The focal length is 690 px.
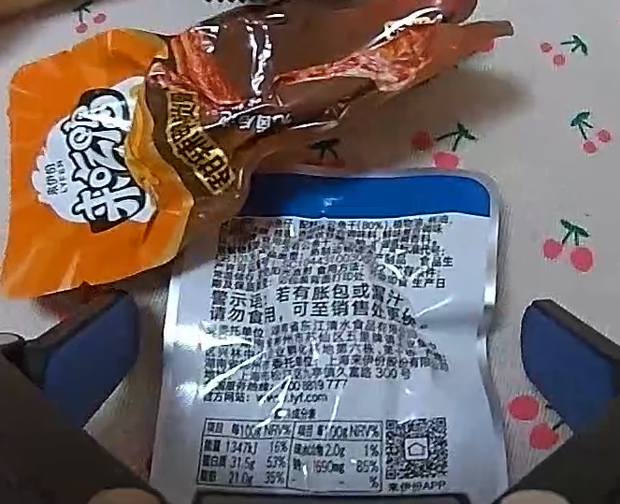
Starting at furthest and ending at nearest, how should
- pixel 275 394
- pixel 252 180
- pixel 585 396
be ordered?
pixel 252 180
pixel 275 394
pixel 585 396

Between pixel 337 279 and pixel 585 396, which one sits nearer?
pixel 585 396

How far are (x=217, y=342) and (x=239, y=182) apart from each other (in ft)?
0.12

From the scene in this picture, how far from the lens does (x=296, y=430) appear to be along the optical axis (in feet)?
0.49

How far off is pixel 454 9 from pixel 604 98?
0.06 metres

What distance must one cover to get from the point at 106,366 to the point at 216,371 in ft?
0.11

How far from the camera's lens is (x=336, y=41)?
0.16 meters

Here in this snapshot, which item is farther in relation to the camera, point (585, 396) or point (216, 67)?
point (216, 67)

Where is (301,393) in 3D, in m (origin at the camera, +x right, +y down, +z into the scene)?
(-0.002, 0.031, 0.151)

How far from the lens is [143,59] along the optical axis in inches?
6.79

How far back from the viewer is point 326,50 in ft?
0.53

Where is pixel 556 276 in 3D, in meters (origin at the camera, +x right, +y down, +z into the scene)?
(0.061, 0.007, 0.165)

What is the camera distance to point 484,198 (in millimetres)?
166

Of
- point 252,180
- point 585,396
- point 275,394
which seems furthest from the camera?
point 252,180

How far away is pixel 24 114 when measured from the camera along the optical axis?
17.2 cm

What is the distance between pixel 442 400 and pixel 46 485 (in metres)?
0.10

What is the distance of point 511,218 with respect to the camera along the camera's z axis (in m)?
0.17

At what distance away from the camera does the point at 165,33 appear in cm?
19.2

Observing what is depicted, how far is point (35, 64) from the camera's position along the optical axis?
17.7cm

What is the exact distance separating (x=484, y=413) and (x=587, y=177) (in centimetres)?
7.0

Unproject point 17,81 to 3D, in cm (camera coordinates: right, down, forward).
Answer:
(-8.1, -4.5, 17.6)

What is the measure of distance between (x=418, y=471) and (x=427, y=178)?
7.1 centimetres
